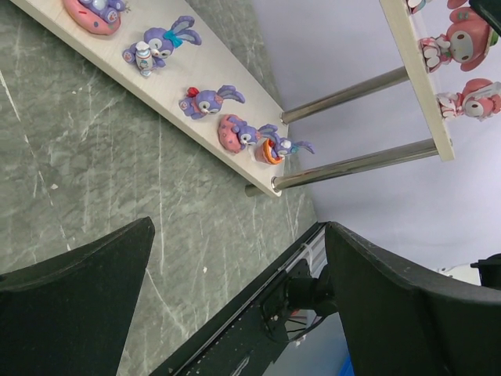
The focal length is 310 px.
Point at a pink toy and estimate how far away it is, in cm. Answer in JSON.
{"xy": [84, 16], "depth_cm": 31.2}
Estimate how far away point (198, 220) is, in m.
0.492
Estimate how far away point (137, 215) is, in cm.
40.9
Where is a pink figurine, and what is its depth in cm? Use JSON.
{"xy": [479, 101], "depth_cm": 33.6}
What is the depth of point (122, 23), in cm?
36.8
